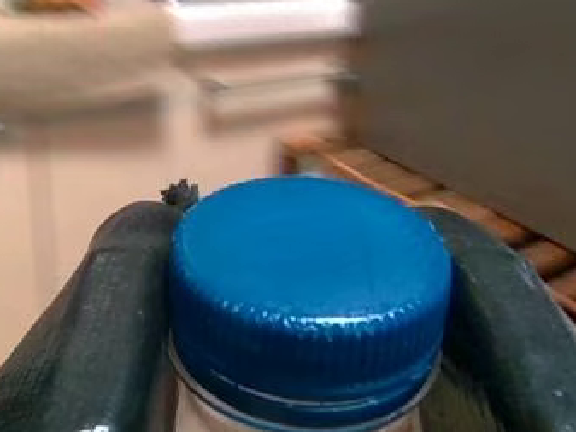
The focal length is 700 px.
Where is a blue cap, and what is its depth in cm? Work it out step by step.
Pixel: (313, 282)
Endpoints: (171, 285), (442, 319)
Apparent span = √((442 - 171)² + (319 - 285)²) = 273 px
Physical span ≈ 2.7 cm
Depth = focal length × physical span / apparent span = 700 × 2.7 / 273 = 6.9 cm
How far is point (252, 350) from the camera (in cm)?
6.4
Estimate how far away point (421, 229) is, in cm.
7.8
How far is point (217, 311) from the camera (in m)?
0.066
